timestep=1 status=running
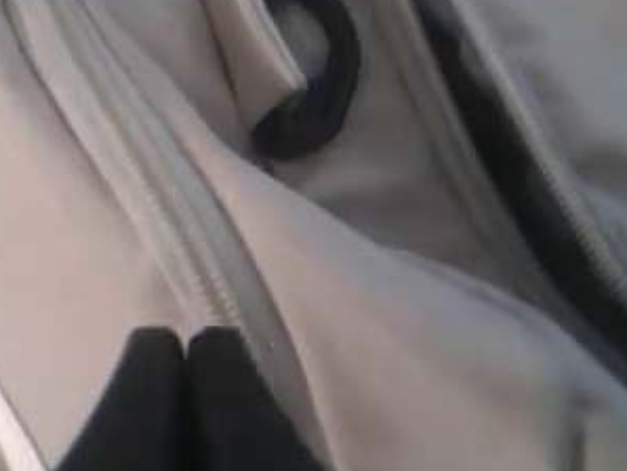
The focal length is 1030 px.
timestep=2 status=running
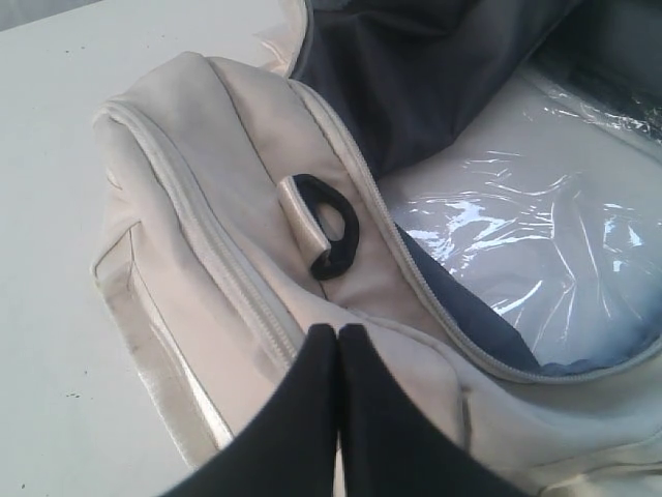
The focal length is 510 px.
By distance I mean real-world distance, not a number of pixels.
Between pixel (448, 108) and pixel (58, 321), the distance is 32.0 cm.
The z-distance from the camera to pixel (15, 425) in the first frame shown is 29.2 cm.
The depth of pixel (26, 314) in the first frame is 28.9 cm.
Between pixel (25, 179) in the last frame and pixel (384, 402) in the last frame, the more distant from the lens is pixel (25, 179) in the last frame.
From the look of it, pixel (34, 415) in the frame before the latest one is 28.9 cm from the camera.
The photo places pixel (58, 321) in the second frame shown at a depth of 37.3 cm.
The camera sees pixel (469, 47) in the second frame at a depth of 36.9 cm.
